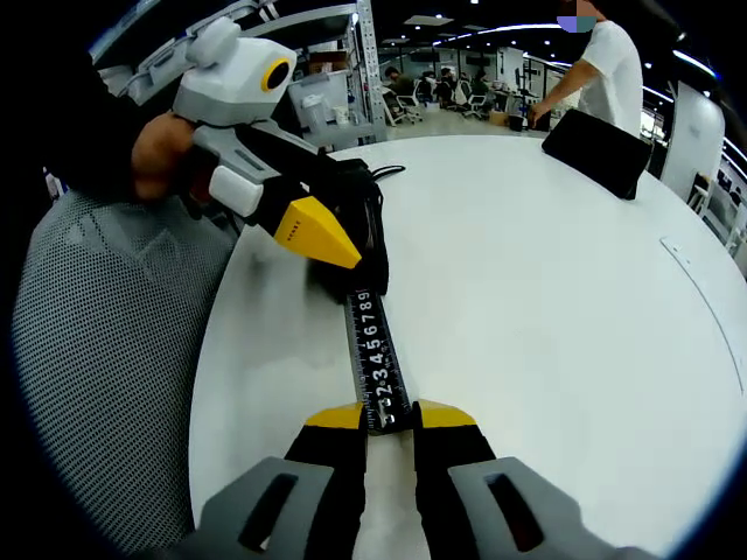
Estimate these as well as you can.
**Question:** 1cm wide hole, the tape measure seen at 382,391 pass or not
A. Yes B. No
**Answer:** B

